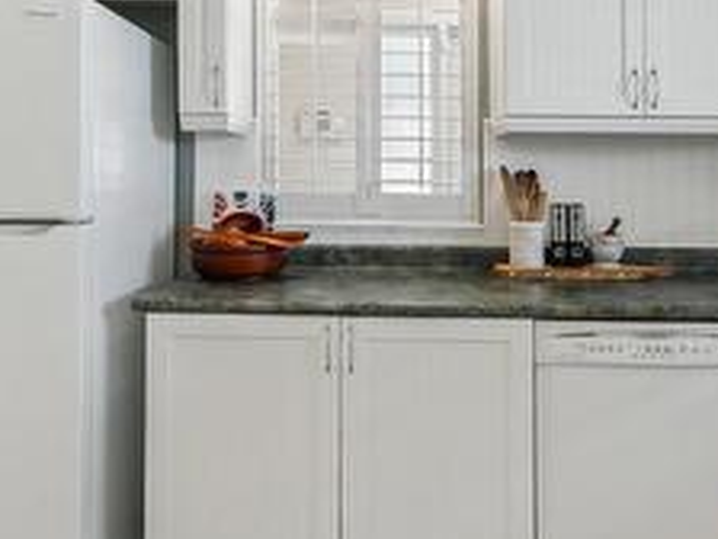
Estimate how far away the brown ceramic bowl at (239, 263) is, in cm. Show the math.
Opposite edges: (191, 263), (288, 262)
Real size ≈ 31.1 cm
Size in pixels = sqrt((288 - 191)^2 + (263 - 262)^2) = 97 px
Focal length ≈ 740 px
Depth = focal length * real size / size in pixels = 740 * 31.1 / 97 = 237.3 cm
